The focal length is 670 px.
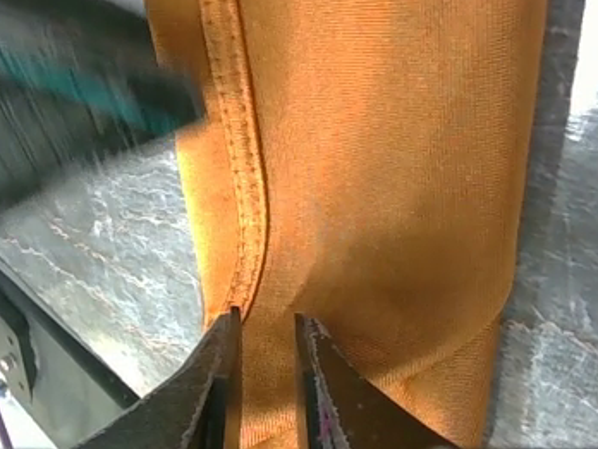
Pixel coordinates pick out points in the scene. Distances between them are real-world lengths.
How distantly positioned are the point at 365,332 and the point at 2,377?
0.409m

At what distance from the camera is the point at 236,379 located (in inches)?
4.73

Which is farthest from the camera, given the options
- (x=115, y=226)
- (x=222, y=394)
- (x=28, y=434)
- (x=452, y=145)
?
(x=28, y=434)

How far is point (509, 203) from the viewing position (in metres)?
0.123

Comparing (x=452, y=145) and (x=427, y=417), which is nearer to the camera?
(x=452, y=145)

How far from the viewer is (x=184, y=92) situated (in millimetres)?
130

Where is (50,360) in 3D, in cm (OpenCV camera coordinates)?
(-14.1, 7.7, 37.6)

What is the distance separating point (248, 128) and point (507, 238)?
0.202 ft

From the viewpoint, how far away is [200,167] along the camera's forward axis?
16.3cm

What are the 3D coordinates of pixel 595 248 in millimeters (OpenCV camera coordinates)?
(53, 4, 121)

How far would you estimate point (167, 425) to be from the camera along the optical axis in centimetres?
8.6

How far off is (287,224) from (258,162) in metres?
0.016

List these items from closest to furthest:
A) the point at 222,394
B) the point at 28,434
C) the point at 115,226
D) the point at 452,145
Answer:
the point at 222,394 < the point at 452,145 < the point at 115,226 < the point at 28,434

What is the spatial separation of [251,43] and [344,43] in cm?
2.5

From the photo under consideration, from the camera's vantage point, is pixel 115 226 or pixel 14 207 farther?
pixel 115 226

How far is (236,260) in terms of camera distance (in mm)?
171

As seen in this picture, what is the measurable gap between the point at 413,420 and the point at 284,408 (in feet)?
0.259

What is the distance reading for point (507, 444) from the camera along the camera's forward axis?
15.4 centimetres

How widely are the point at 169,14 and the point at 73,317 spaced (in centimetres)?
22.4

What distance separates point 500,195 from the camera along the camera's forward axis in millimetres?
121

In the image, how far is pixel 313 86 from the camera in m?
0.137

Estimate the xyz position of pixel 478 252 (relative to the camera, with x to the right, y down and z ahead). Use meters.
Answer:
(0.034, 0.005, 0.127)

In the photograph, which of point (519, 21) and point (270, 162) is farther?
point (270, 162)
